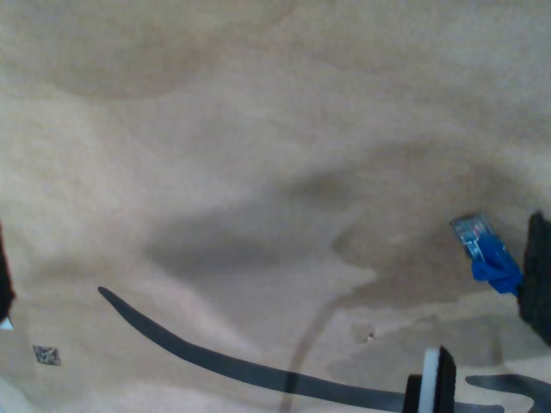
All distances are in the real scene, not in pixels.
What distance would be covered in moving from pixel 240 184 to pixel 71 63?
91mm

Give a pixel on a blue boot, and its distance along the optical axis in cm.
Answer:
(481,249), 22.9 cm

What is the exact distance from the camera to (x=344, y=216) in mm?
242

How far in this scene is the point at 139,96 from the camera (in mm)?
230

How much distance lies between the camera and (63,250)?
1.015 ft

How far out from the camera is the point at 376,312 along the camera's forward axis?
275 mm

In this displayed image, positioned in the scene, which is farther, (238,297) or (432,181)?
(238,297)

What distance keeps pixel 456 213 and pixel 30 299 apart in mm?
276

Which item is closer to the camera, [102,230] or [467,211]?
[467,211]

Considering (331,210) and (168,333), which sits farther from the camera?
(168,333)

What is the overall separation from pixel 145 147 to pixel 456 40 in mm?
142

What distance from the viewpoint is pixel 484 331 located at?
0.862ft

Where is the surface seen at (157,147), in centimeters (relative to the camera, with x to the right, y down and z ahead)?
(-5.4, -2.9, 24.4)

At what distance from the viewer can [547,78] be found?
0.595ft

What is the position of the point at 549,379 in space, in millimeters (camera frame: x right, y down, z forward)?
(142, 87, 271)

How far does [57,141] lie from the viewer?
25.8 cm

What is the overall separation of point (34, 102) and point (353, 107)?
15.0 centimetres

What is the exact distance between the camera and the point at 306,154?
0.23 m
